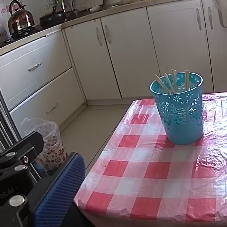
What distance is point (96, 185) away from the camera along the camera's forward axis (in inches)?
20.27

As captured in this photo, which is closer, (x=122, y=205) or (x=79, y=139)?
(x=122, y=205)

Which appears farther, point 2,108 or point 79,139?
point 79,139

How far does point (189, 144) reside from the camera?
54.5 cm

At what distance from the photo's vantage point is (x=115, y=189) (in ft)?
1.598

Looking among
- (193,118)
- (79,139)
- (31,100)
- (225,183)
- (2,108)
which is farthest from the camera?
(79,139)

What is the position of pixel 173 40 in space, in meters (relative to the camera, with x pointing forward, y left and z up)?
(1.366, -0.386, 0.488)

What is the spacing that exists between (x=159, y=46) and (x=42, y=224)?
4.860ft

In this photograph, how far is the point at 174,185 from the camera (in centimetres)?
44.4

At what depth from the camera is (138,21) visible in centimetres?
140.7

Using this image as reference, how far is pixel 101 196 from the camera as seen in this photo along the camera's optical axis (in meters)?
0.480

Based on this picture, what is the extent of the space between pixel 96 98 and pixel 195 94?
1.513 meters

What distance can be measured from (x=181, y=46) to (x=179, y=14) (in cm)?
22.3

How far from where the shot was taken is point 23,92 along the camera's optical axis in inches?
55.46

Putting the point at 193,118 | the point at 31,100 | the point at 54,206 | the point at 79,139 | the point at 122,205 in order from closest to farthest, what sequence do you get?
the point at 54,206 < the point at 122,205 < the point at 193,118 < the point at 31,100 < the point at 79,139

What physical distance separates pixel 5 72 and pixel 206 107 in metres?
1.200

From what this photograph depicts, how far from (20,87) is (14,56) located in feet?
0.673

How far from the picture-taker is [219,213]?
33.7 centimetres

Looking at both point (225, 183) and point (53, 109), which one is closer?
point (225, 183)

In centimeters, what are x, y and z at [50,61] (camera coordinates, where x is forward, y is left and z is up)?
(163.0, 51.0, 38.2)

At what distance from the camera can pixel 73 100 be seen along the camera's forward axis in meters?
1.878

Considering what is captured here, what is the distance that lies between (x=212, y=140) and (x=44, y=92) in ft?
4.368

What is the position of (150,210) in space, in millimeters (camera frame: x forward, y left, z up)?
(406, -63, -195)
